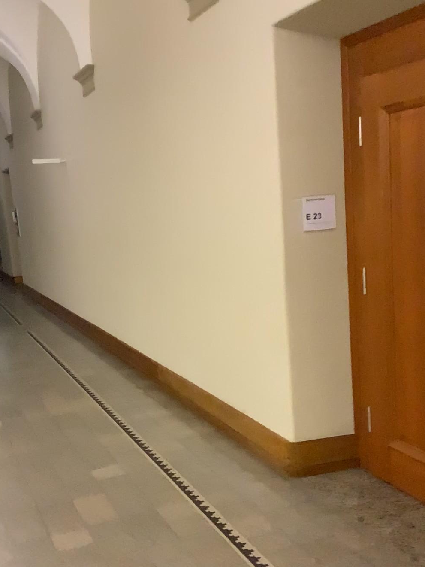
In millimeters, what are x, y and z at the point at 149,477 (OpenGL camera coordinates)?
(-409, -1244, -4358)

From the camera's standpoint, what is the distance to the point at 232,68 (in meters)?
4.38

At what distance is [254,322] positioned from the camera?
4483 mm

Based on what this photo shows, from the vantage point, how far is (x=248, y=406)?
15.5ft

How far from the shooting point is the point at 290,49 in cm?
392

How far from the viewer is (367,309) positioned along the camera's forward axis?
405cm

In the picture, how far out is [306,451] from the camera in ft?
13.9

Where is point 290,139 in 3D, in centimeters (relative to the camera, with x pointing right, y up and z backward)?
(45, 84, -398)

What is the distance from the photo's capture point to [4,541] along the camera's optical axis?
365cm

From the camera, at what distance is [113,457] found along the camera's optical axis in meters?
4.70

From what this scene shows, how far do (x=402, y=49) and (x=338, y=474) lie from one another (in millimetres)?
2512

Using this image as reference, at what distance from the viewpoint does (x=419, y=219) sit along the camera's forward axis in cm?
354

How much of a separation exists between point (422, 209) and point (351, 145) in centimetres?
74

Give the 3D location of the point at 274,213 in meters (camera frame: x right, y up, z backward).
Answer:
(0.37, 0.42, -4.07)

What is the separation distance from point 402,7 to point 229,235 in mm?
1870
